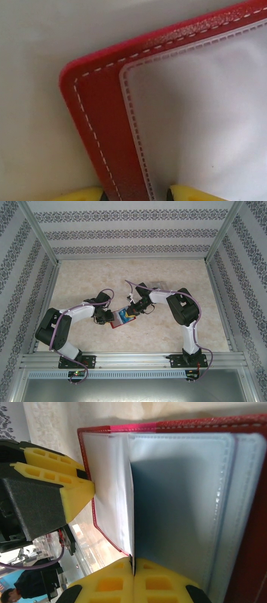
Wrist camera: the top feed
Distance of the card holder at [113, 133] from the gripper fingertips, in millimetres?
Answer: That's about 29 mm.
